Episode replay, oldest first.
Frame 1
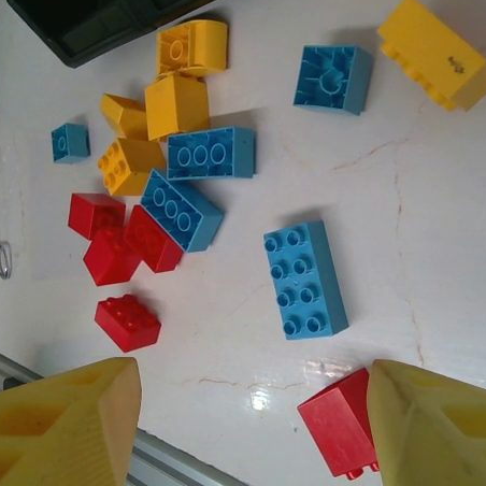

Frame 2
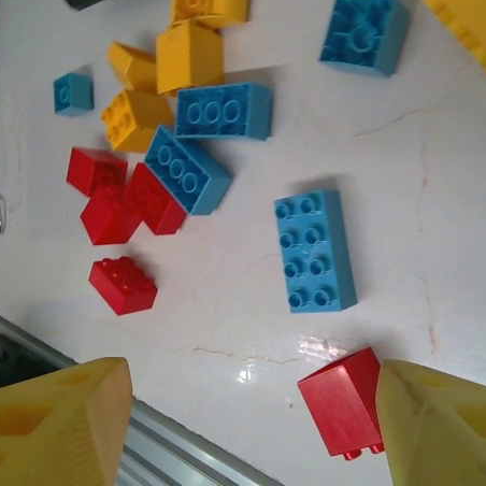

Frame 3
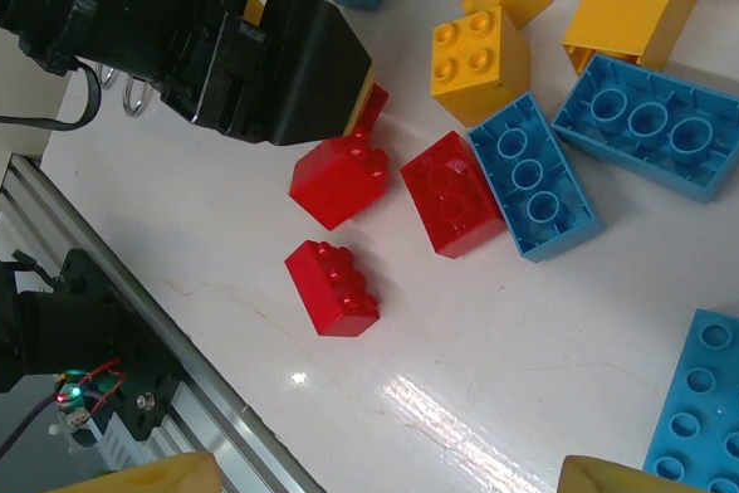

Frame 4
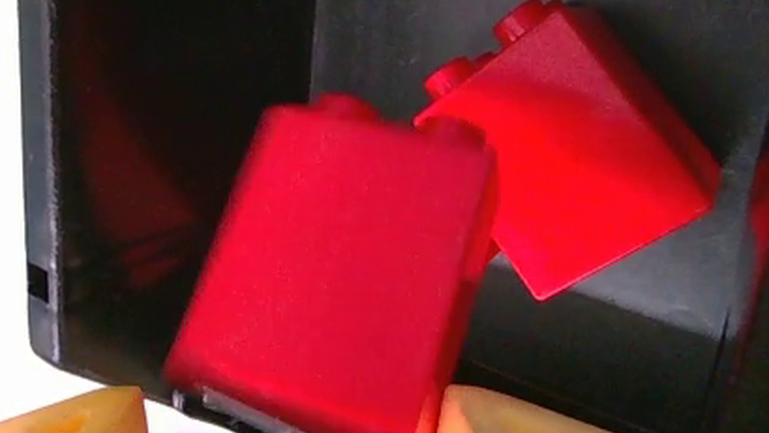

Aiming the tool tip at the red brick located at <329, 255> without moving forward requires 0.004 meters right and 0.018 meters up.
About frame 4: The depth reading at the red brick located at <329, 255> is 0.095 meters.
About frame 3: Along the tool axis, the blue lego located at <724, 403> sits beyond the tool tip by 0.062 meters.
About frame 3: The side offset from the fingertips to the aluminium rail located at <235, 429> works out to 0.099 meters left.
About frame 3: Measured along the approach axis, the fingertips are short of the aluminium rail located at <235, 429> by 0.181 meters.
